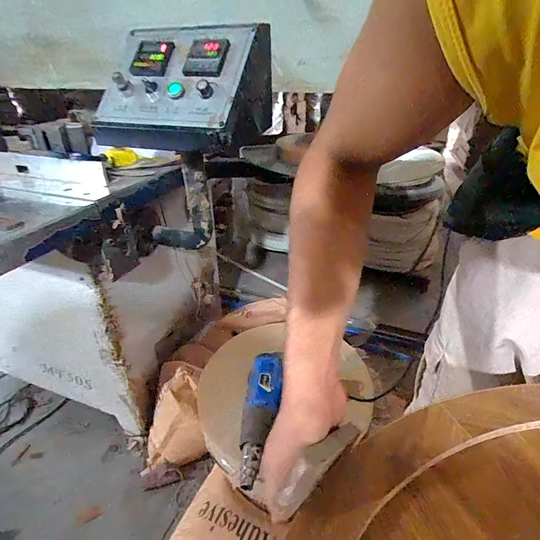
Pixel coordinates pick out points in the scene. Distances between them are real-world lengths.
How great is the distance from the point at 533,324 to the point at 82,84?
69.83 inches

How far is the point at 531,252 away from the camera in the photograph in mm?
405

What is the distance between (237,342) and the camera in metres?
1.014

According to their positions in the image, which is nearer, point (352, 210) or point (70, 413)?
point (352, 210)

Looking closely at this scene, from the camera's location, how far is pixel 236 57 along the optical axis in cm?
60.9

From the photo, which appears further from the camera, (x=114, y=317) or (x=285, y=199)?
(x=285, y=199)

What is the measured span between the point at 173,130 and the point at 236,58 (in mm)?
170

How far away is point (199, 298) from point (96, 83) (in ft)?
3.680

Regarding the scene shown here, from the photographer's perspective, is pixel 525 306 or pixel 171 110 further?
pixel 171 110

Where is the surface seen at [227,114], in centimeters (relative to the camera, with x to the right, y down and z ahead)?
(-7.5, -27.4, 60.6)

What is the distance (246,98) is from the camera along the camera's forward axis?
0.646 meters

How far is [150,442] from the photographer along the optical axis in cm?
103.9

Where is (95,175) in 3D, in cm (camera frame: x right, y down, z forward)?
(-36.2, -19.5, 71.2)

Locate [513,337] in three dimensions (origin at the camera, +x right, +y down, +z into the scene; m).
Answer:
(0.290, 0.080, 0.409)

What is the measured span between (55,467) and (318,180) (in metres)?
1.178

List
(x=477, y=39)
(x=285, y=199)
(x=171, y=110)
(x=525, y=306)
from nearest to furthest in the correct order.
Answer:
(x=477, y=39) < (x=525, y=306) < (x=171, y=110) < (x=285, y=199)

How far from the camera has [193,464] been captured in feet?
3.386

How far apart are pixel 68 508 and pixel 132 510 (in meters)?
0.172

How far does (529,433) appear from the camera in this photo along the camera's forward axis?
337 millimetres

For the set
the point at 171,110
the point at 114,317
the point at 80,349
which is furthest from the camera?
the point at 80,349

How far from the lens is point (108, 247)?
724mm

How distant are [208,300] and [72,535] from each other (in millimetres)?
734

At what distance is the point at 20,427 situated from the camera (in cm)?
113.6
